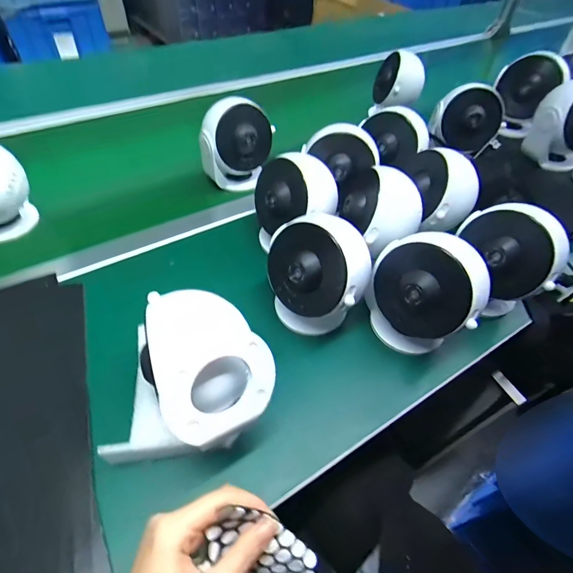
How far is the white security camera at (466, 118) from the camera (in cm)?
61.4
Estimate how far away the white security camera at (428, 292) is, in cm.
37.5
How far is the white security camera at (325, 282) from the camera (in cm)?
38.3
